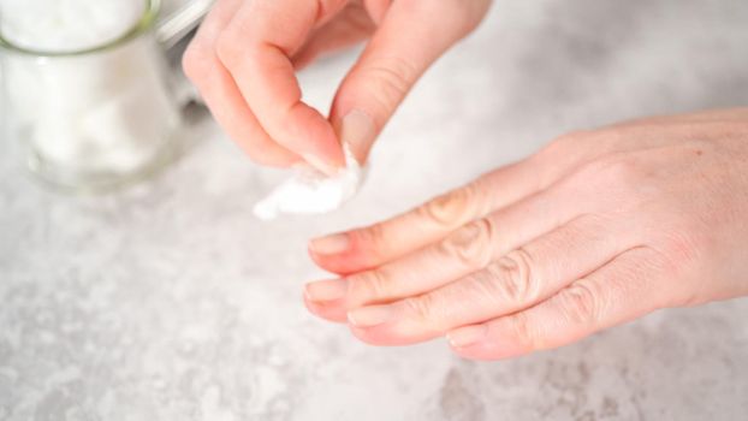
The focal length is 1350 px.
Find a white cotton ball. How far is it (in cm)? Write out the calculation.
Position in the image: (313, 191)
Edges: (255, 213), (363, 172)
Apparent size = √((363 - 255)² + (213 - 172)²) = 116 px
Physical size ≈ 4.0 cm
Distance from the camera = focal length · physical size / apparent size = 1350 · 4.0 / 116 = 46.6 cm
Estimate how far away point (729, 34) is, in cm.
59.7
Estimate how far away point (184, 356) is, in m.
0.474
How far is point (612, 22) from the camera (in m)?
0.606
